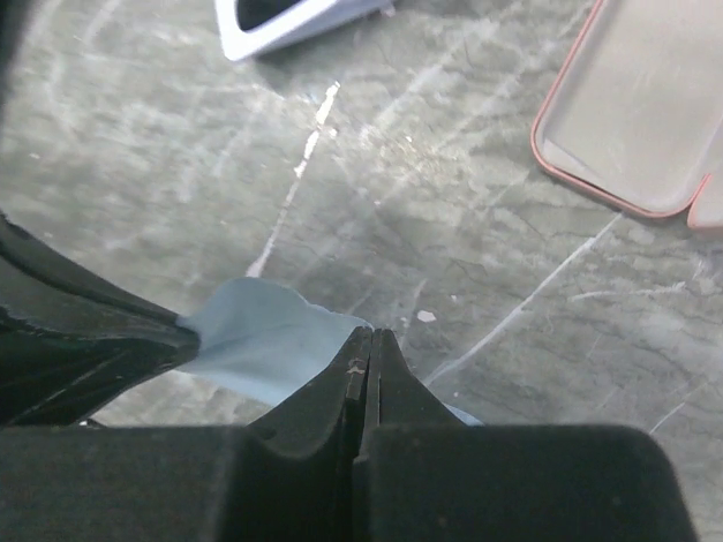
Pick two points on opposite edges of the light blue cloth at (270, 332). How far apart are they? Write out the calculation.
Physical span ≈ 5.0 cm
Edge pixels: (247, 395), (288, 288)
Span in the image = √((288 - 247)² + (395 - 288)²) = 115 px
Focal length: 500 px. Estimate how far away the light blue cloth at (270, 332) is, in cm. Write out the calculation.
Distance = focal length × physical span / span in the image = 500 × 5.0 / 115 = 21.7 cm
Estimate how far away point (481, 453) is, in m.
0.032
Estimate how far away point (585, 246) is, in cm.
21.5
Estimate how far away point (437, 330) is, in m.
0.230
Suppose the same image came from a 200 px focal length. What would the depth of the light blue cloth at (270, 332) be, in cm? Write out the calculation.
Distance = focal length × physical span / span in the image = 200 × 5.0 / 115 = 8.7 cm
